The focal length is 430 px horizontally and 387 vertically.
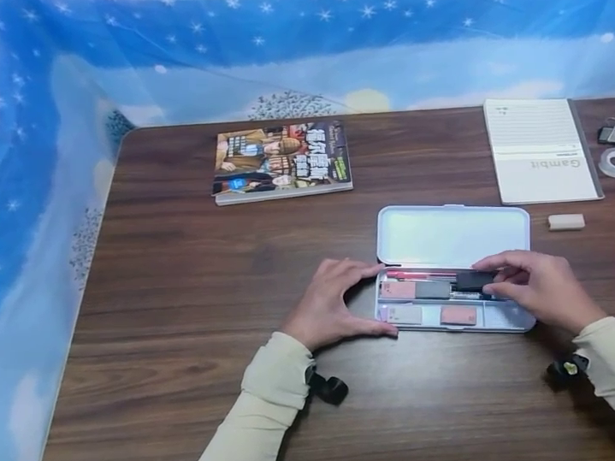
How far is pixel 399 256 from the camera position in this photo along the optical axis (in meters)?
0.560

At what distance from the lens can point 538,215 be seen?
575mm

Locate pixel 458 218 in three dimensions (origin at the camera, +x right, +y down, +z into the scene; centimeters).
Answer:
(20.2, -1.9, 55.1)

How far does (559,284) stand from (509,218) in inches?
5.75

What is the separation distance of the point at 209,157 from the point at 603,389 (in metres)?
0.633

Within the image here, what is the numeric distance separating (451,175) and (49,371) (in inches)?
23.61

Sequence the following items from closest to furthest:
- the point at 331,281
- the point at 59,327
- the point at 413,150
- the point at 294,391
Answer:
the point at 294,391 < the point at 331,281 < the point at 59,327 < the point at 413,150

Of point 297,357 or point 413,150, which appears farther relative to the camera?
point 413,150

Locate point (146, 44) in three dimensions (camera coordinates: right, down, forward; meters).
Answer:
(-0.206, -0.270, 0.623)

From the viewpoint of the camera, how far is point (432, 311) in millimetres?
522

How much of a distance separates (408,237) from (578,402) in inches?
11.96

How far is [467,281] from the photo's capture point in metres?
0.521

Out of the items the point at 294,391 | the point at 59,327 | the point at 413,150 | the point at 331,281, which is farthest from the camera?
the point at 413,150

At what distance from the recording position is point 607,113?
25.16 inches

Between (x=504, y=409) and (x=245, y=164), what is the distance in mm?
519

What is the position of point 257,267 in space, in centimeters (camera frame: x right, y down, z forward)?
(-6.7, 5.7, 60.5)

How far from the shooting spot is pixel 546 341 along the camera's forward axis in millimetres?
486

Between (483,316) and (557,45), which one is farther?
(557,45)

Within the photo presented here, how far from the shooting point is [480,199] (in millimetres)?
598

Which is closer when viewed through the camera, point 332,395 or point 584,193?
point 332,395

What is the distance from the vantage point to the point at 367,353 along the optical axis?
52.4cm

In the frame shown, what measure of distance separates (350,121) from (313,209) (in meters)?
0.186

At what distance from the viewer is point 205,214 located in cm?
66.4
